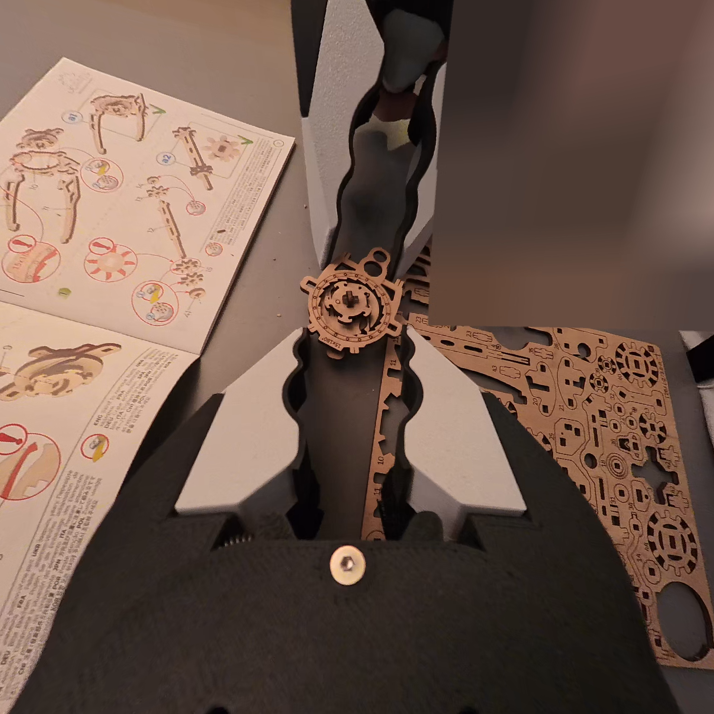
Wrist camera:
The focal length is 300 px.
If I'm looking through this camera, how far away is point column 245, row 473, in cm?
It's roughly 6.9 centimeters from the lens.
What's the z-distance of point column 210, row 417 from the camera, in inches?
I'd say 3.3 inches.
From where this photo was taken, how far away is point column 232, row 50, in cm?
21.0 centimeters.
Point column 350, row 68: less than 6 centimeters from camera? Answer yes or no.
no
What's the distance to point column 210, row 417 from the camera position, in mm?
85 millimeters from the camera.
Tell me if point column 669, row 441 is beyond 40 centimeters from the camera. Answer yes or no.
no
